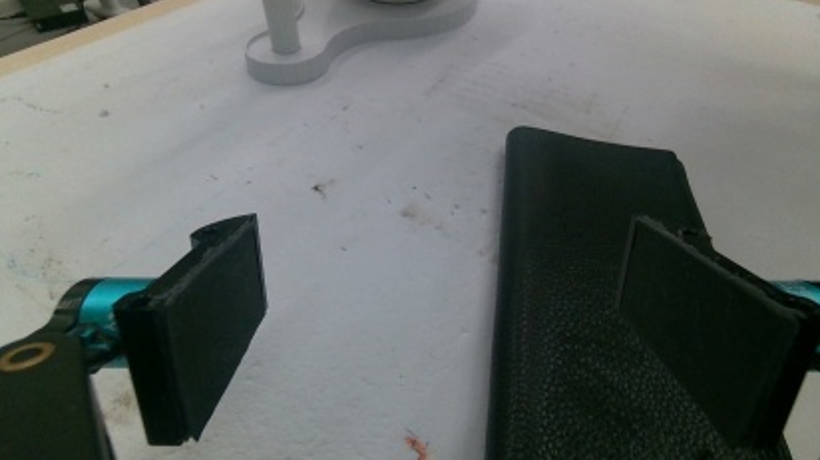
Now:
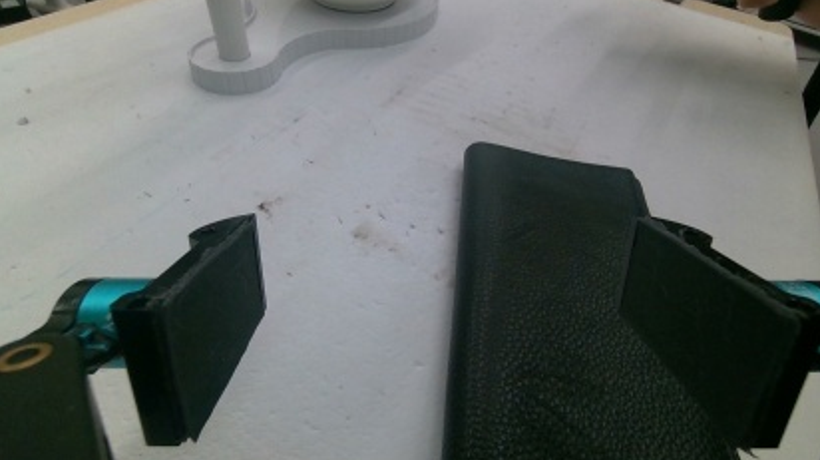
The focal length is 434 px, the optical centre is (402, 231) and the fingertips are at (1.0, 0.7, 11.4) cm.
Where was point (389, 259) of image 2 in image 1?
[435, 236]
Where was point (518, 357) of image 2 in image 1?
[560, 324]
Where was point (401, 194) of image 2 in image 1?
[445, 176]
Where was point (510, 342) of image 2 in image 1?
[552, 311]
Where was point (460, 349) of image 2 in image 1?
[505, 317]
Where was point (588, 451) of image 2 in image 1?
[627, 410]
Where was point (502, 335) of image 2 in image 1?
[544, 305]
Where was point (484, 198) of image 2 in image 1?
[525, 180]
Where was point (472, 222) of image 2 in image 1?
[513, 203]
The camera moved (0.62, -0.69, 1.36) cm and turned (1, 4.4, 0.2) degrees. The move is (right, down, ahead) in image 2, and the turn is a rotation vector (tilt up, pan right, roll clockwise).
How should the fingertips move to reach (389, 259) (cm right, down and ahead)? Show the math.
Same point in image 1: (435, 236)
Lens distortion: small
Corrected for the turn = (435, 236) rotated by (-1, -4.4, -0.2) degrees = (402, 243)
Shift in y = 243 - 259 = -16 px
Pixels from centre = 243 - 231 = 12 px
Depth = (focal length · move down - pixels from centre · move ahead) / shift = (434 · (-0.69) - 12 · 1.36) / (-16) = (-299.46 - 16.32) / (-16) = -315.78 / (-16) = 19.7 cm
Right of the camera = (x - centre x) · depth / focal length = (389 - 402) · 19.7 / 434 = -0.6 cm
Down from the camera = (y - centre y) · depth / focal length = (259 - 231) · 19.7 / 434 = 1.3 cm
Offset = (right, down, depth) - fingertips = (-0.6, 1.3, 19.7) - (1.0, 0.7, 11.4) = (-1.6, 0.6, 8.3) cm
Between the fingers? no
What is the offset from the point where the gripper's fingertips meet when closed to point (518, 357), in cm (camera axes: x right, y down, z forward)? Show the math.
Same point in image 1: (560, 324)
Lens distortion: small
Corrected for the turn = (560, 324) rotated by (-1, -4.4, -0.2) degrees = (524, 329)
Shift in y = 329 - 357 = -28 px
Pixels from centre = 329 - 231 = 98 px
Depth = (focal length · move down - pixels from centre · move ahead) / shift = (434 · (-0.69) - 98 · 1.36) / (-28) = (-299.46 - 133.28) / (-28) = -432.74 / (-28) = 15.5 cm
Right of the camera = (x - centre x) · depth / focal length = (518 - 402) · 15.5 / 434 = 4.1 cm
Down from the camera = (y - centre y) · depth / focal length = (357 - 231) · 15.5 / 434 = 4.5 cm
Offset = (right, down, depth) - fingertips = (4.1, 4.5, 15.5) - (1.0, 0.7, 11.4) = (3.1, 3.8, 4.1) cm
Between the fingers? no
